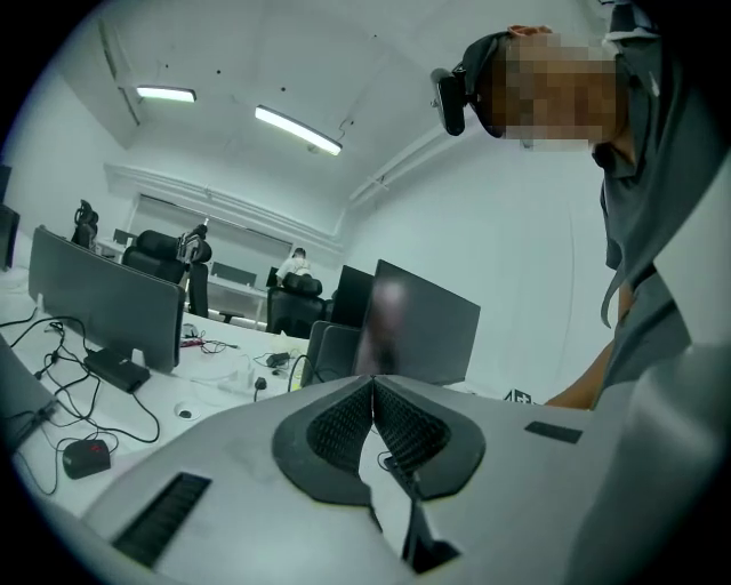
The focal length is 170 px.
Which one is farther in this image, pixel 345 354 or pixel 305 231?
pixel 305 231

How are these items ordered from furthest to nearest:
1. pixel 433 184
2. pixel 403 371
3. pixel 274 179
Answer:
1. pixel 274 179
2. pixel 433 184
3. pixel 403 371

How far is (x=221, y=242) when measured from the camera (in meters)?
2.254

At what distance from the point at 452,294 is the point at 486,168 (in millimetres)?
1460

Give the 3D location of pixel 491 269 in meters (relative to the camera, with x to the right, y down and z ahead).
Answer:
(0.854, -0.156, 1.049)

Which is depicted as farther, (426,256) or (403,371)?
(426,256)

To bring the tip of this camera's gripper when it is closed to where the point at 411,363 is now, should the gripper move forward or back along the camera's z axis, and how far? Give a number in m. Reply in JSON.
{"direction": "forward", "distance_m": 0.393}

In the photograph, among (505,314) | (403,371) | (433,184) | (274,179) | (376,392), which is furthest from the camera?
(274,179)

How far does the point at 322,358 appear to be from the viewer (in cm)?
47.9

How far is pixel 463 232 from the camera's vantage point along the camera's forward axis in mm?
1292

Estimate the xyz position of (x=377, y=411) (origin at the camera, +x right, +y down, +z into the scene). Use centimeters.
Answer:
(0.6, 7.6, 9.6)

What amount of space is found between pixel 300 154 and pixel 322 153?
1.146 ft

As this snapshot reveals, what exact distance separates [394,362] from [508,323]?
0.891 m

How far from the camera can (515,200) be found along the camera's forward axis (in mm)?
953

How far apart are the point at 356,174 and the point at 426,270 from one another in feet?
6.646

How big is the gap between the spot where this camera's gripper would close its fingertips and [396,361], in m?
0.397

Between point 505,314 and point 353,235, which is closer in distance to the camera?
point 505,314

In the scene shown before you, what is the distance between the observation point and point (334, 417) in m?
0.070

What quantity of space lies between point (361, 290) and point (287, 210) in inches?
98.01

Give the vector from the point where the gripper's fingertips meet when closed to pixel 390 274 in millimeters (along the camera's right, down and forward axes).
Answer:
(47, -96, 331)

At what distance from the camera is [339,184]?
2663mm

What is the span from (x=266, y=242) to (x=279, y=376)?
2.789 metres

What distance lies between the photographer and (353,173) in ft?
7.923

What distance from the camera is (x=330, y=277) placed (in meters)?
3.166

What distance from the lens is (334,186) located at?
8.794 ft

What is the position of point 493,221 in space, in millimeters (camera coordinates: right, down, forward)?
(944, -532, 1083)

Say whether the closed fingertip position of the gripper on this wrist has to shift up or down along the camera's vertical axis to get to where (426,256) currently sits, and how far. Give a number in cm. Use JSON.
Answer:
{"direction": "up", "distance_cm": 38.3}
